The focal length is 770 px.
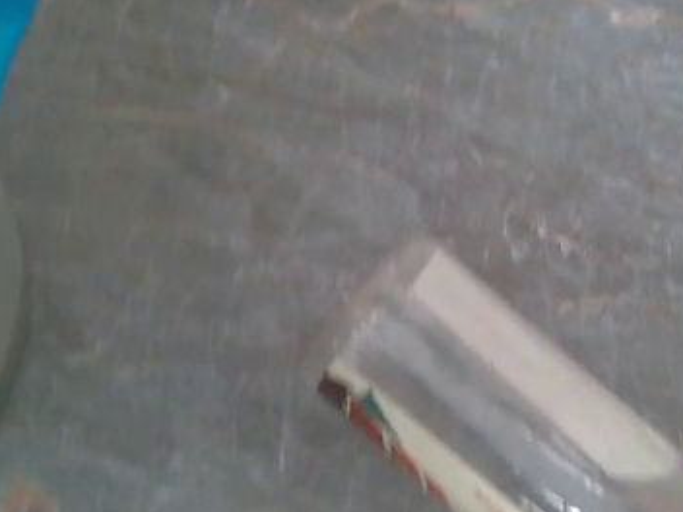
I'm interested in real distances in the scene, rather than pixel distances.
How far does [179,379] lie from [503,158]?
18.7cm

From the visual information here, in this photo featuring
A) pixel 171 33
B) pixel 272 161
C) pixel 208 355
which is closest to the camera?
pixel 208 355

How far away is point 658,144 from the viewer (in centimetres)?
39.2

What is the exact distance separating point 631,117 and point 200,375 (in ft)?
0.854

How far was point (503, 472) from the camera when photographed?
23.5 centimetres

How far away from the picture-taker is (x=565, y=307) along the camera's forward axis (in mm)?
334

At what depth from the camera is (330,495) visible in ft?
0.912

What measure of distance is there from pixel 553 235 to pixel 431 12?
0.143 metres

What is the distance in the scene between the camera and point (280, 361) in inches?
11.86

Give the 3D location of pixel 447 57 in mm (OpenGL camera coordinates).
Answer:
(55, 102, -397)

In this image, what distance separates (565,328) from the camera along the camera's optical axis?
0.329 m

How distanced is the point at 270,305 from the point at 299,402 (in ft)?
0.141

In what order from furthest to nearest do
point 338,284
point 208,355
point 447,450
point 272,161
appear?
point 272,161 → point 338,284 → point 208,355 → point 447,450

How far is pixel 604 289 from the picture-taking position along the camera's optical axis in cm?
34.2

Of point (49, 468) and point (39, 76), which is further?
point (39, 76)

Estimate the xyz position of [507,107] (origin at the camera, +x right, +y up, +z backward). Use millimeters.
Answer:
(84, 75, -387)

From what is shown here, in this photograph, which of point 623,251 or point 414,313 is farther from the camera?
point 623,251

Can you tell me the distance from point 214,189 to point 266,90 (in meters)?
0.062

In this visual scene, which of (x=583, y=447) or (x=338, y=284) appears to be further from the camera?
(x=338, y=284)

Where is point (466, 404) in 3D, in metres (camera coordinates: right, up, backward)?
(0.040, -0.048, -0.242)

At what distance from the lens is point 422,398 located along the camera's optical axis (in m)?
0.241

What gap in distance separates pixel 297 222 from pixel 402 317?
0.102m

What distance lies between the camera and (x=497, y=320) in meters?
0.260
